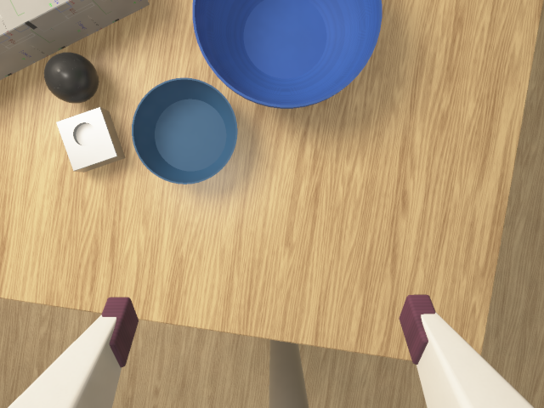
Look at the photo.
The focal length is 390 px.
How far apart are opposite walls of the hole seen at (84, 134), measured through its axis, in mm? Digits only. 28
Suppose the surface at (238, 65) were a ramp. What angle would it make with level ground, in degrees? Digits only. 40
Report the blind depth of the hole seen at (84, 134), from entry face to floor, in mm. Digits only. 6
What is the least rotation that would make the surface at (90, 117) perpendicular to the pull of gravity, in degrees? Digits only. 1
